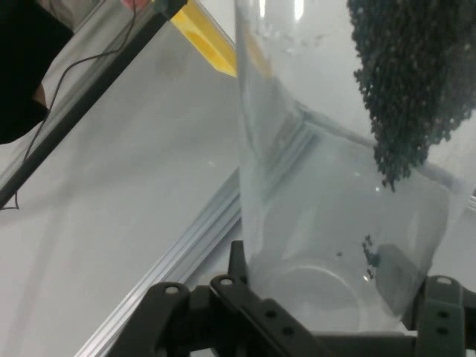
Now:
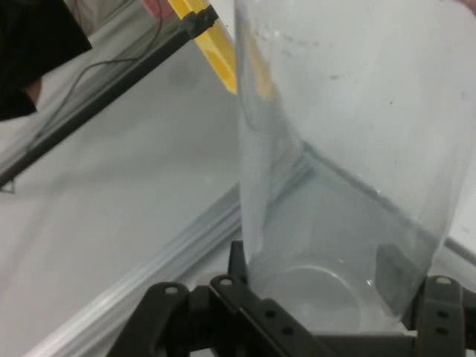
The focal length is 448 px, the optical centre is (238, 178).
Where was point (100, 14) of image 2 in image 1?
[77, 14]
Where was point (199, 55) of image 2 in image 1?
[180, 37]
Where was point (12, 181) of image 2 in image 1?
[15, 195]
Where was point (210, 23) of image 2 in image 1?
[184, 1]
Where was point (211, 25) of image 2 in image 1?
[186, 3]
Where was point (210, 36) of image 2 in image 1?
[186, 15]
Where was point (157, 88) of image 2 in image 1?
[145, 80]
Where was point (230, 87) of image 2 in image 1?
[217, 65]
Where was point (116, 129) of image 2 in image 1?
[111, 127]
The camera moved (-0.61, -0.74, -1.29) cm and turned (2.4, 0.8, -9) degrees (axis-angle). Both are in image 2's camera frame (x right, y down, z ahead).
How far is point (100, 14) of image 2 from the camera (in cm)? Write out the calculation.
In image 1: (77, 14)
Lens distortion: small
With the camera's turn undone = (77, 14) rotated by (-2.4, -0.8, 9) degrees = (98, 11)
Disparity in y = 11 - 14 = -3 px, too small to triangulate
Depth by eye ~ 283.0 cm
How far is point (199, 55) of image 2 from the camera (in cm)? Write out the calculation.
In image 1: (180, 37)
Lens distortion: small
With the camera's turn undone = (180, 37) rotated by (-2.4, -0.8, 9) degrees = (196, 49)
Disparity in y = 49 - 55 = -6 px, too small to triangulate
Depth by eye ~ 168.2 cm
